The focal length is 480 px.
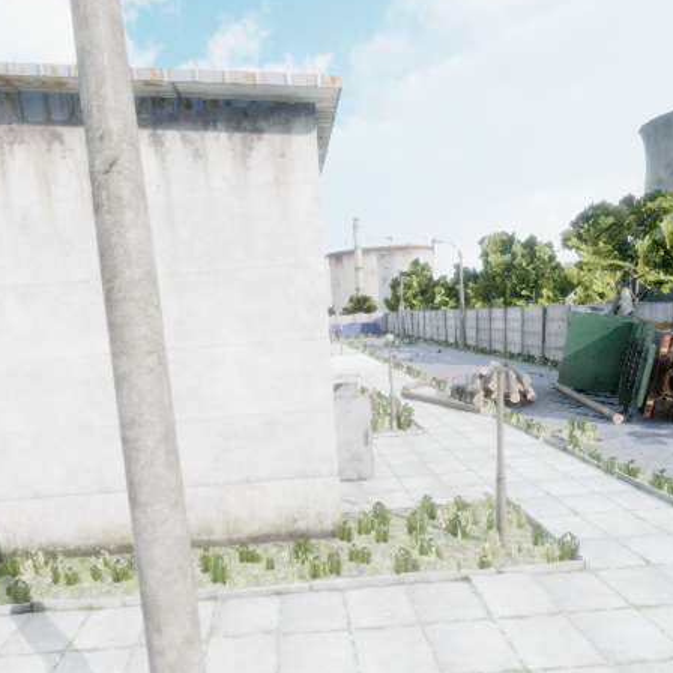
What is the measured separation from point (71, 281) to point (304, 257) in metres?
4.23

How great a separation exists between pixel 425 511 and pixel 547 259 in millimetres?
34275

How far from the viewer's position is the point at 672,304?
76.2 feet

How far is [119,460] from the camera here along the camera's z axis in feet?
28.4

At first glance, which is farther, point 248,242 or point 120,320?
point 248,242

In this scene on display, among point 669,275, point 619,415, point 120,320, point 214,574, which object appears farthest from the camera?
point 669,275

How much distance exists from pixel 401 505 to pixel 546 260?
33.5m

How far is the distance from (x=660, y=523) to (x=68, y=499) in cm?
1131

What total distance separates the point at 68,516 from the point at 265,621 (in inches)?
186

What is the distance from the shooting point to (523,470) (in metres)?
12.6

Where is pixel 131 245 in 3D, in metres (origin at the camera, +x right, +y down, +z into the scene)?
(-1.40, -0.60, 3.22)

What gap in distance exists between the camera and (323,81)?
8216 millimetres

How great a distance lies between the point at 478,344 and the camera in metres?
46.1

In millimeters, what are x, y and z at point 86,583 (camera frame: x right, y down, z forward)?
(-4414, 4354, 7681)

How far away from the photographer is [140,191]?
130 inches

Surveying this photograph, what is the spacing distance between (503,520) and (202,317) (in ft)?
21.5

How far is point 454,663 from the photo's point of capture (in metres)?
5.69

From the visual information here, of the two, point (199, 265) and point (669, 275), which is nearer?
point (199, 265)

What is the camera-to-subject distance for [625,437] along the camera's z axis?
49.6 feet

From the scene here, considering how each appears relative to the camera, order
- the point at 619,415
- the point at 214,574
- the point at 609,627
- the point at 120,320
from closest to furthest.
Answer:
the point at 120,320, the point at 609,627, the point at 214,574, the point at 619,415

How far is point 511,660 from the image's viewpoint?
5741mm

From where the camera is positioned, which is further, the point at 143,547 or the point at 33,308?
the point at 33,308

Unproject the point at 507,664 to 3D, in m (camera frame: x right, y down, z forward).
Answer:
(2.07, 4.02, 5.66)
